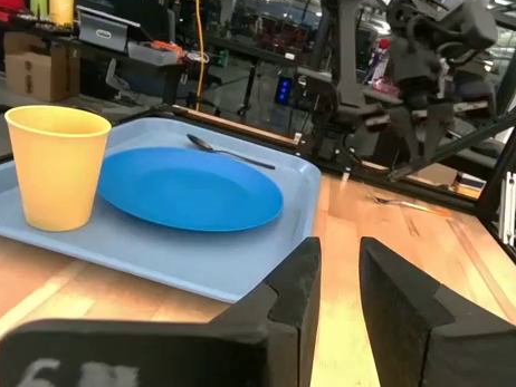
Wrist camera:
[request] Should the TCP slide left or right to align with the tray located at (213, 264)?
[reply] Left
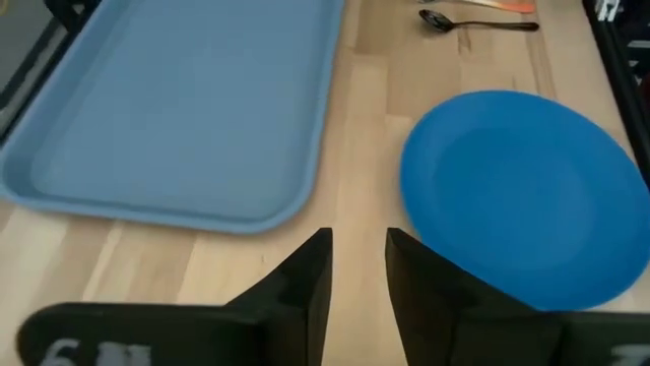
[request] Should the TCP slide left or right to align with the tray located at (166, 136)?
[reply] Left
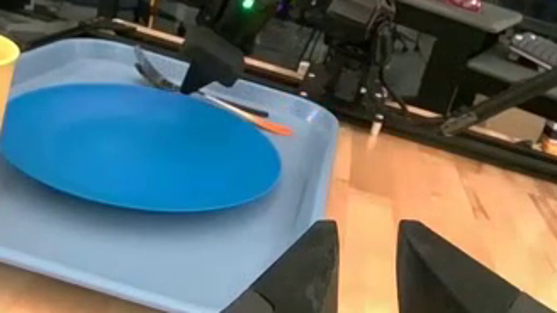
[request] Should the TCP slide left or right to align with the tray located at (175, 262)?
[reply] Left
